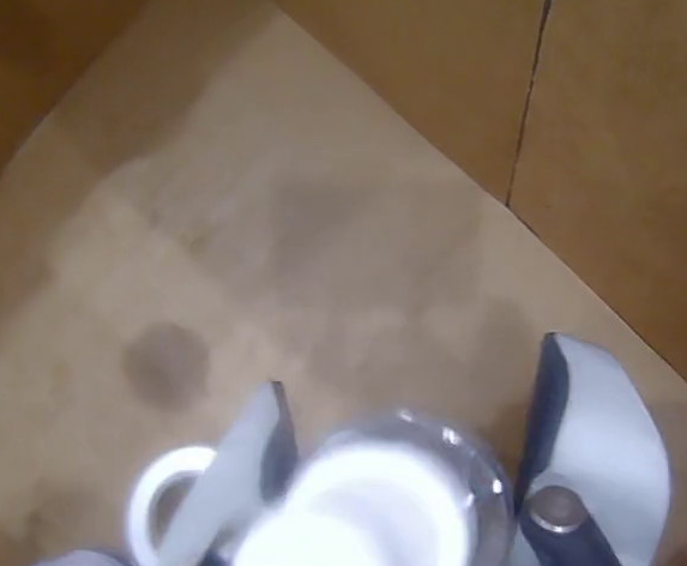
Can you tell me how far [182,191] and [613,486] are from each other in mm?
176

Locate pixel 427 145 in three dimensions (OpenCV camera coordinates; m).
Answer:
(0.027, -0.043, 0.196)

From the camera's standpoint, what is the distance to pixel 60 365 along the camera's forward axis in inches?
8.44

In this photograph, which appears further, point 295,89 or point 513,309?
point 295,89

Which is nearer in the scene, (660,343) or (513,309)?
(660,343)

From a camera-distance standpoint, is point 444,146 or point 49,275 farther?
point 49,275

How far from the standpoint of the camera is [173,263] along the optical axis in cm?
21.1

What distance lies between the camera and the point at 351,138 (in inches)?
8.01

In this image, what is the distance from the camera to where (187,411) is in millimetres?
201

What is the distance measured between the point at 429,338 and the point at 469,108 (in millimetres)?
73

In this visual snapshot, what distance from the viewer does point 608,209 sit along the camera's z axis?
12.2 cm

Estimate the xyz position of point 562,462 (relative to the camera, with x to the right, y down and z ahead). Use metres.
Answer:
(0.033, 0.027, 0.082)

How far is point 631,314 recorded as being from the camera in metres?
0.161

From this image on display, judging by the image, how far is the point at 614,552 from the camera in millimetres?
73

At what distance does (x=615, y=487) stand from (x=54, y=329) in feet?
0.655

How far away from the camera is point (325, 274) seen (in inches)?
7.81

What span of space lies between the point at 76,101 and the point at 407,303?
0.139 meters
